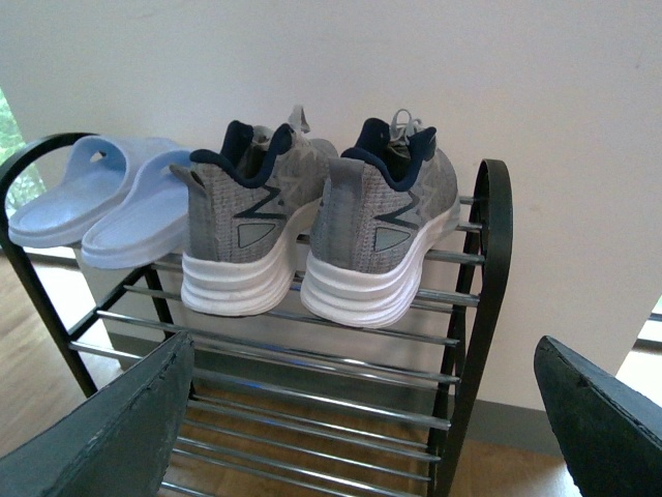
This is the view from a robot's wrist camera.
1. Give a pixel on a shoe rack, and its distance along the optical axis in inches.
(x=486, y=312), 11.6 inches
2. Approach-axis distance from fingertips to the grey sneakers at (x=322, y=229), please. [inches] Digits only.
7.6
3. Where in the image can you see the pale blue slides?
(x=104, y=202)
